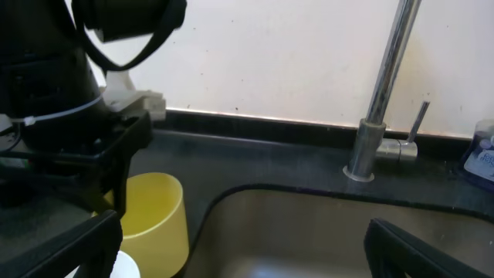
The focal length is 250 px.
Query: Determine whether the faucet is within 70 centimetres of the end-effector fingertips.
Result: Yes
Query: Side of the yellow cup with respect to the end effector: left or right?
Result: Left
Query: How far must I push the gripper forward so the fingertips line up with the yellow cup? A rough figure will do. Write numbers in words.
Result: Seven centimetres
